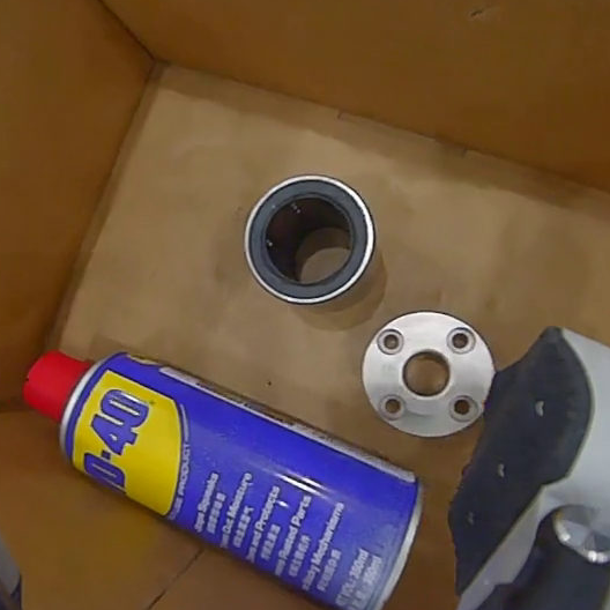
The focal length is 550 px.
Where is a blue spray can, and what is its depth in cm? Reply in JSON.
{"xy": [289, 498], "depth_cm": 22.2}
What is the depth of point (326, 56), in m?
0.227
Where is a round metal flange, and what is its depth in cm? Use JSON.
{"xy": [428, 367], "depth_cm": 25.0}
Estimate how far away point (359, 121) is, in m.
0.279
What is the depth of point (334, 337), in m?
0.281
